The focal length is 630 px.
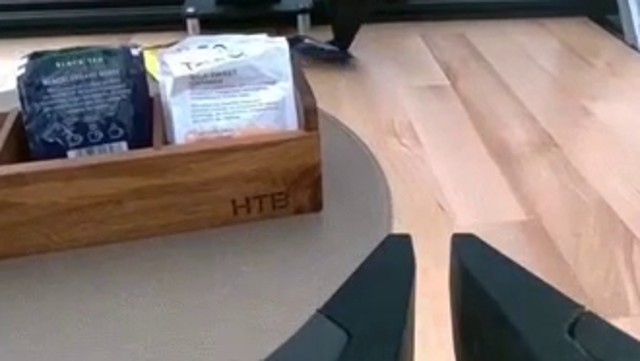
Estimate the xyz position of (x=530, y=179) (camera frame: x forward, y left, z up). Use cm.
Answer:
(37.5, -12.9, 0.1)

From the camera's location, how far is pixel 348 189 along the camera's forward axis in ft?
1.21

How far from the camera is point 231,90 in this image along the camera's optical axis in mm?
338

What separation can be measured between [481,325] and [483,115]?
389 mm

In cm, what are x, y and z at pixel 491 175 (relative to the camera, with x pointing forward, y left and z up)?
(37.9, -10.6, 0.3)

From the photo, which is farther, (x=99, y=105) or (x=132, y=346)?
(x=99, y=105)

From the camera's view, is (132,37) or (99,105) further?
(132,37)

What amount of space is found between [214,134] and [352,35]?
0.25 metres

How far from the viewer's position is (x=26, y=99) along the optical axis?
1.128ft

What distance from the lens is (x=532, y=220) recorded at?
340mm

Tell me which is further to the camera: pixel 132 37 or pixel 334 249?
pixel 132 37

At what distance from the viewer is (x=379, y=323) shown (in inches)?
2.86

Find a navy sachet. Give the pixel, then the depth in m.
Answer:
(82, 101), 0.350 m

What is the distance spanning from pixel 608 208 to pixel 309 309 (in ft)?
0.60

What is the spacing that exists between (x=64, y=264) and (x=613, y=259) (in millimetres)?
273

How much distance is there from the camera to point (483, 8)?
0.65m

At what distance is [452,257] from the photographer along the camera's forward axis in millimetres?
100

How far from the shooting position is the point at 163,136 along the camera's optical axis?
0.34 meters
